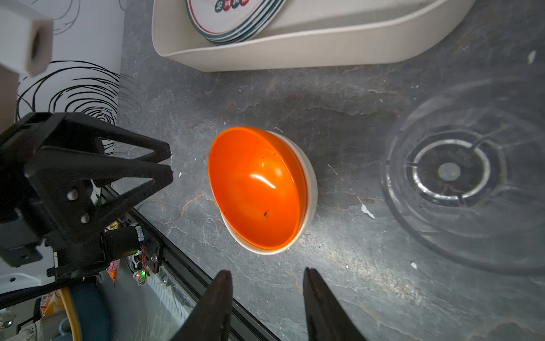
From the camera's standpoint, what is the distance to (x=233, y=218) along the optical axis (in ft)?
0.71

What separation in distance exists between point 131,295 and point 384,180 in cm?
63.7

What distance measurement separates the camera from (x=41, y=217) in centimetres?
12.4

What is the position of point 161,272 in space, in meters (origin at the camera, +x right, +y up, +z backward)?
(-0.225, -0.208, -0.409)

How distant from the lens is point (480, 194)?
0.14 meters

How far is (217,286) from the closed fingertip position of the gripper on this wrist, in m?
0.03

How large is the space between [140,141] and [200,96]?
0.19m

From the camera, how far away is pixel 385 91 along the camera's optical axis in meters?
0.18

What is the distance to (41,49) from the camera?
112mm

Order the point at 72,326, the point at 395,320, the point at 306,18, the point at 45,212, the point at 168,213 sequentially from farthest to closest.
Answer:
1. the point at 72,326
2. the point at 168,213
3. the point at 306,18
4. the point at 395,320
5. the point at 45,212

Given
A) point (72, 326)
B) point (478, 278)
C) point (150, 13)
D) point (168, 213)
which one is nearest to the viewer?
point (478, 278)

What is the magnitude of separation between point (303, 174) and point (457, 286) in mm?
149

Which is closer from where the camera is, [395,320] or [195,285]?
[395,320]

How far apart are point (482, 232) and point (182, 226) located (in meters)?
0.40

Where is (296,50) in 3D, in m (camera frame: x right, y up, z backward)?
(0.027, 0.101, -0.173)

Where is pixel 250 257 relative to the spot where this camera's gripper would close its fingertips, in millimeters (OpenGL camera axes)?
(-22, -70, -181)

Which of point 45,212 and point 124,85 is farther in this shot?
point 124,85

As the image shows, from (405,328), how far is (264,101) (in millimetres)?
270

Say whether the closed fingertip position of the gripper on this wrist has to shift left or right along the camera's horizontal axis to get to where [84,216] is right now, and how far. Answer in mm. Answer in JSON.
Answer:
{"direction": "left", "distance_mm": 134}

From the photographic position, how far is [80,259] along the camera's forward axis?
1.140 ft

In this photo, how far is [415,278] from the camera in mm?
167

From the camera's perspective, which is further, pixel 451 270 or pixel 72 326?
pixel 72 326

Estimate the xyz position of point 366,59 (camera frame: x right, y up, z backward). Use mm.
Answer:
(88, 90, -167)

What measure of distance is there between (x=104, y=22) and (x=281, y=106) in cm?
66.4

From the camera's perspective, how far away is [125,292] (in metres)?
0.52

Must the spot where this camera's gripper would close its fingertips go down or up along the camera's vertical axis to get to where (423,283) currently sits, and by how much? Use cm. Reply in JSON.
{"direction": "down", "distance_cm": 4.2}

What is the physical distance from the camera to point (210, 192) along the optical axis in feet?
1.07
